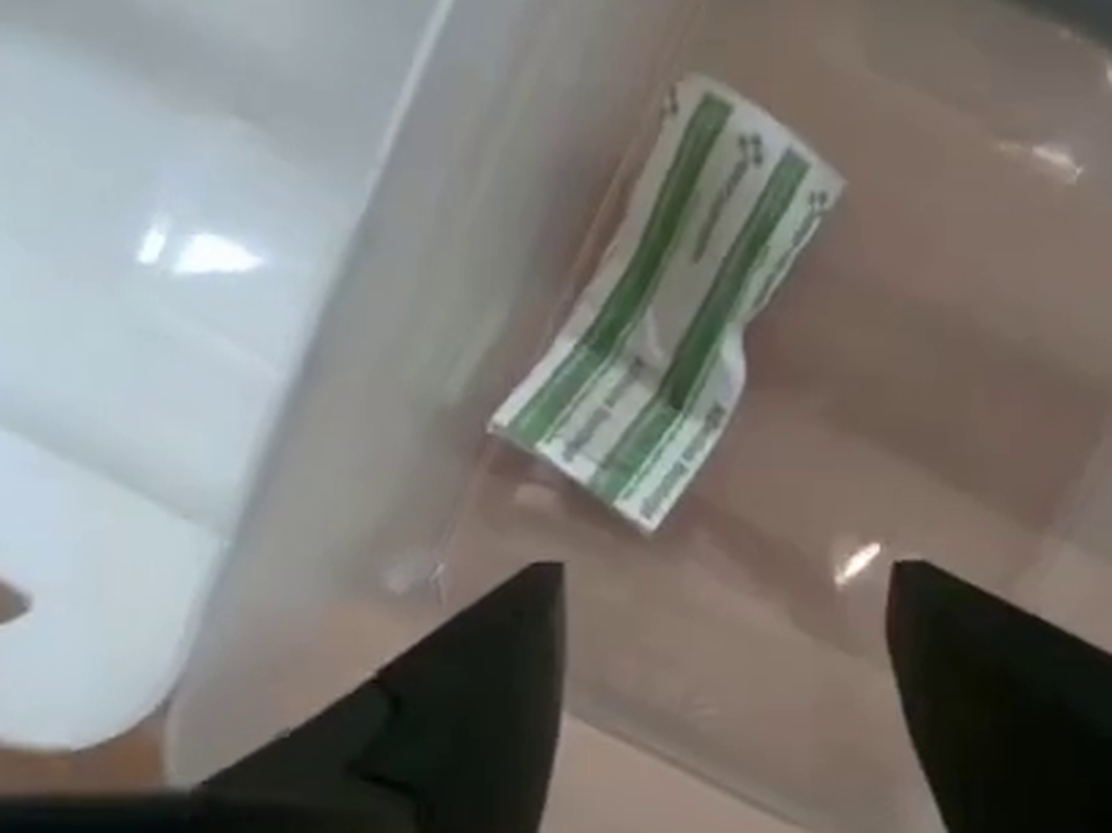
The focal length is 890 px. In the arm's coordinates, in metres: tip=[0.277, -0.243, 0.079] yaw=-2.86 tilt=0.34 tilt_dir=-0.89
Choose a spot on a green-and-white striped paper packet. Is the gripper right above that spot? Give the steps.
Green-and-white striped paper packet: at (668, 307)
Going straight down, the gripper lands at: (763, 513)
Gap right in the picture ≈ -0.020 m
Gap up in the picture ≈ 0.044 m
Picture right, in the arm's axes = (cos(yaw), sin(yaw)) = (cos(-2.86), sin(-2.86)) = (-0.961, -0.278)
Picture up, in the arm's axes = (-sin(yaw), cos(yaw)) = (0.278, -0.961)
Move = gap right · picture right + gap up · picture up = -0.020 · (-0.961, -0.278) + 0.044 · (0.278, -0.961) = (0.031, -0.037) m
Goal = tip + move = (0.277, -0.243) + (0.031, -0.037) = (0.308, -0.280) m
Length of the move = √(0.031² + (-0.037)²) = 0.048 m
Lined up (within 0.02 m)? 0.048 ≥ 0.02, so no
